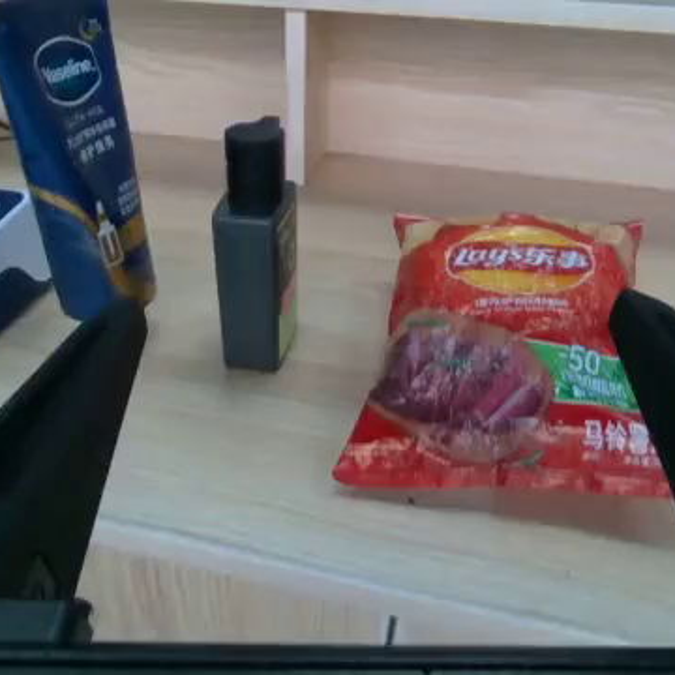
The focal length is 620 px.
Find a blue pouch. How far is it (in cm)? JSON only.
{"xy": [49, 44], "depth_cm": 27.9}
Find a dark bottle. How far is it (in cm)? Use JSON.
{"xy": [254, 218], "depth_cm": 30.9}
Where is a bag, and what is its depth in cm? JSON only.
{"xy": [499, 409], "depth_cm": 27.4}
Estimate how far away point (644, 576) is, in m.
0.266
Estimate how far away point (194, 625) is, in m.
0.328
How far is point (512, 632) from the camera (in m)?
0.252
